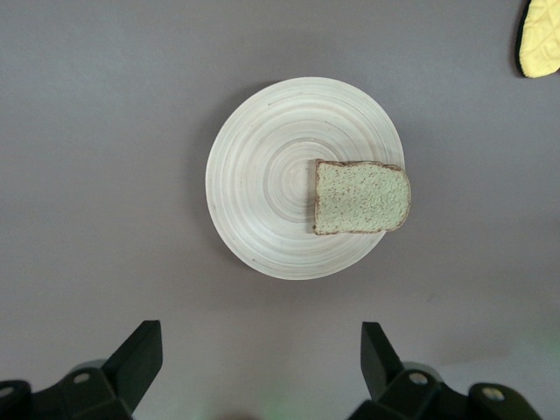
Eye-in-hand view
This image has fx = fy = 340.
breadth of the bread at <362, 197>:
14.1 cm
